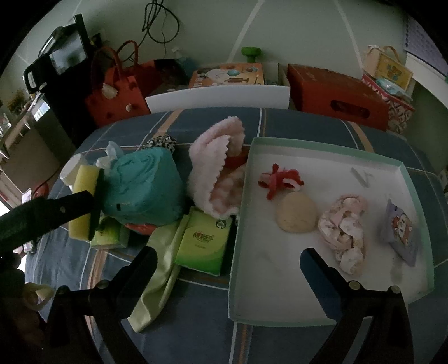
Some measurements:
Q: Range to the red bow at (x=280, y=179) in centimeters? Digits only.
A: 20.1
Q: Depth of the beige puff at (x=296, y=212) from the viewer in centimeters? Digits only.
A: 18.2
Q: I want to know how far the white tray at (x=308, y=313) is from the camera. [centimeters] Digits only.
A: 13.5
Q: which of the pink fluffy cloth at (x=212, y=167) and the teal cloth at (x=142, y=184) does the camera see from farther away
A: pink fluffy cloth
